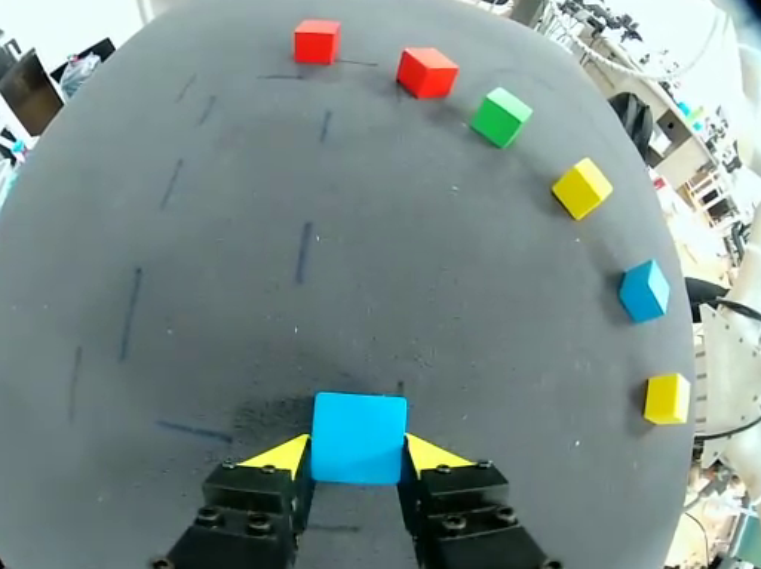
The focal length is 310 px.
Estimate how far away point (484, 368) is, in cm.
13.9
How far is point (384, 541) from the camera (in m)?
0.115
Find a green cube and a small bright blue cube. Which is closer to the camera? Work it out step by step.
Green cube: pixel (500, 117), depth ≈ 15.8 cm
Small bright blue cube: pixel (359, 431), depth ≈ 9.6 cm
Compare the depths: 9.6 < 15.8
Closer: small bright blue cube
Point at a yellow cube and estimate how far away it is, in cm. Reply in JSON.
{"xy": [583, 187], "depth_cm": 15.2}
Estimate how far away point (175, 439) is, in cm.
11.5
